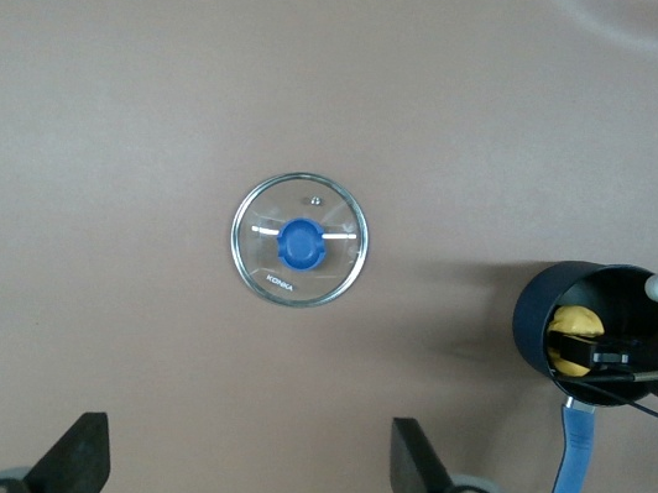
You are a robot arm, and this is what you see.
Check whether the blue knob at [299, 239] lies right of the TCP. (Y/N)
Y
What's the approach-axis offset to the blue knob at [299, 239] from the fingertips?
0.401 metres
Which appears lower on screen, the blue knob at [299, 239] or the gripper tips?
the gripper tips
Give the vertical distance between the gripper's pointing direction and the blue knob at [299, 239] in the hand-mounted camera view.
0.056 metres up
